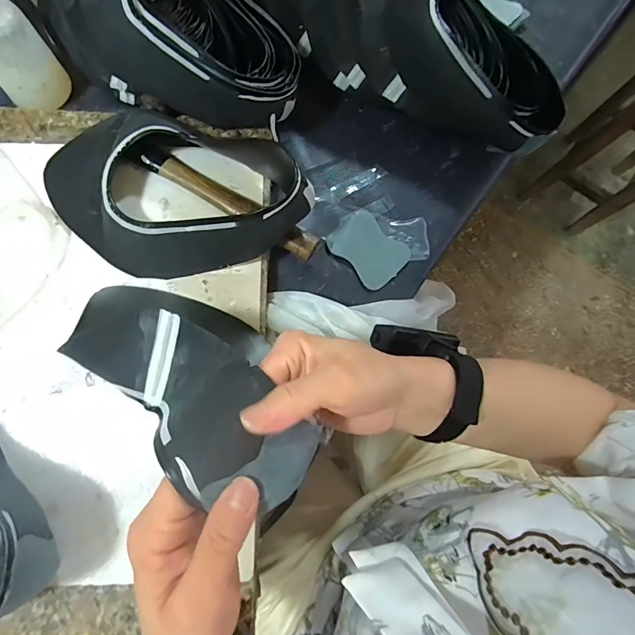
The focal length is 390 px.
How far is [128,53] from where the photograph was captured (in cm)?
34.1

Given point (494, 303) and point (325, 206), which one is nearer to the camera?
point (325, 206)

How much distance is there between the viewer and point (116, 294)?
0.351m

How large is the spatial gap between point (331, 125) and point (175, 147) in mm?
174

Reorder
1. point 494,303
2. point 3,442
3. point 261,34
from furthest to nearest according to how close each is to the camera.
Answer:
point 494,303 > point 261,34 > point 3,442

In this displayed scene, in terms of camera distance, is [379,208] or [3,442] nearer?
[3,442]

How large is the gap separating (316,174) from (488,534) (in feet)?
1.119

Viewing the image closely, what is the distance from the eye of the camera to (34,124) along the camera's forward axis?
381 millimetres

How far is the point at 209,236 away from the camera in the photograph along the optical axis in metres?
0.347

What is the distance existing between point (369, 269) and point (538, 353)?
3.193ft

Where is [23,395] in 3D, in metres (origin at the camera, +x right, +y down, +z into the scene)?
(-0.254, 0.066, 0.332)

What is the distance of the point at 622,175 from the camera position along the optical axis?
4.045 feet

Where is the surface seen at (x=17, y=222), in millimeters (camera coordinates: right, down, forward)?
(-290, -93, 356)

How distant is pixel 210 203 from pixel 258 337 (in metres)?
0.140

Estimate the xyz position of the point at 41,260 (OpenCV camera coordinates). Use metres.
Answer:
(-0.261, -0.055, 0.352)

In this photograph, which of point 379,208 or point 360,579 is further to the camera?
point 379,208

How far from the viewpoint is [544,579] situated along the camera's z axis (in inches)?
8.45

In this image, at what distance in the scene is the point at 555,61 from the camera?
1.488 feet

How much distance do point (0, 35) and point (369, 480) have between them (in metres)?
0.622

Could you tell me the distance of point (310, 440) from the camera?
229 mm

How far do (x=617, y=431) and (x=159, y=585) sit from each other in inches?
11.97

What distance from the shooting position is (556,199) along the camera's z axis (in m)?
1.189

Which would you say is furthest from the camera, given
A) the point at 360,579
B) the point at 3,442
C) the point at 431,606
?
the point at 3,442
